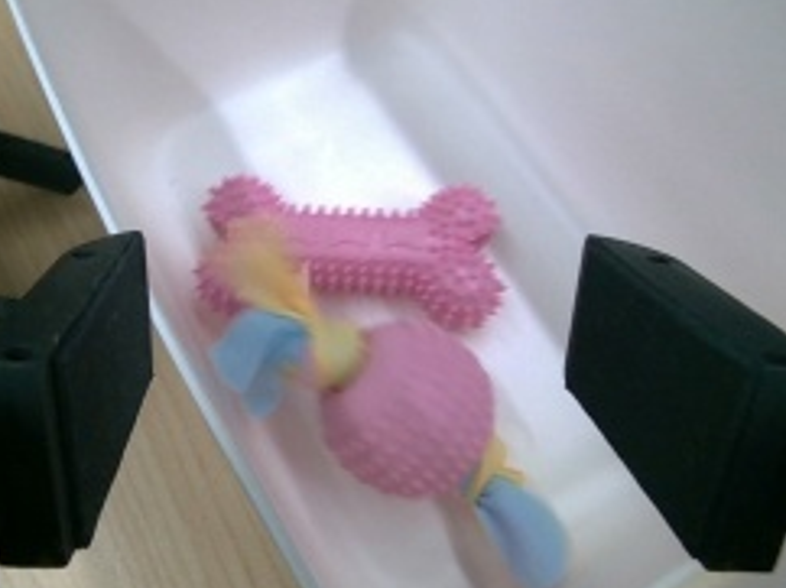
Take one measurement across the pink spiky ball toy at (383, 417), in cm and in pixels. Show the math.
True span ≈ 5.6 cm
Endpoints: (347, 474), (441, 329)
Span in pixels = √((441 − 347)² + (474 − 329)²) = 173 px
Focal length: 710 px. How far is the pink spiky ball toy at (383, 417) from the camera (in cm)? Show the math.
Depth = focal length × true span / span in pixels = 710 × 5.6 / 173 = 23.0 cm
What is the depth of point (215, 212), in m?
0.283
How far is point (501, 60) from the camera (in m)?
0.297
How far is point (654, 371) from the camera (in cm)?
8.2
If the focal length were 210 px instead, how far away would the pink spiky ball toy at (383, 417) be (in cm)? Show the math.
Depth = focal length × true span / span in pixels = 210 × 5.6 / 173 = 6.8 cm
